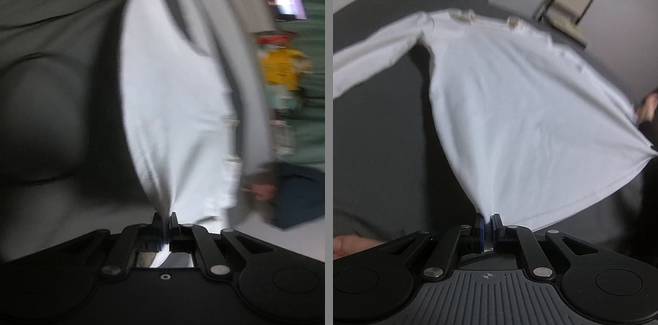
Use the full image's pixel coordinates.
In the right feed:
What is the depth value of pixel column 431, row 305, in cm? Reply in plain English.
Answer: The z-distance from the camera to pixel column 431, row 305 is 4.4 cm.
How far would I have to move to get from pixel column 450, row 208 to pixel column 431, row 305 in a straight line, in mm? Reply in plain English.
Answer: The distance from pixel column 450, row 208 to pixel column 431, row 305 is 176 mm.
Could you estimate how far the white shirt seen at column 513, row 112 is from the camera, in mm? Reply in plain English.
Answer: Relative to the camera, the white shirt seen at column 513, row 112 sits at a depth of 239 mm.
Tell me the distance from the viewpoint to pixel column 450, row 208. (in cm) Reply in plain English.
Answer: The z-distance from the camera to pixel column 450, row 208 is 21.6 cm.
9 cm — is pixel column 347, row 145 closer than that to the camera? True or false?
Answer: False
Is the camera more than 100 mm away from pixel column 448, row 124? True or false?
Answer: True
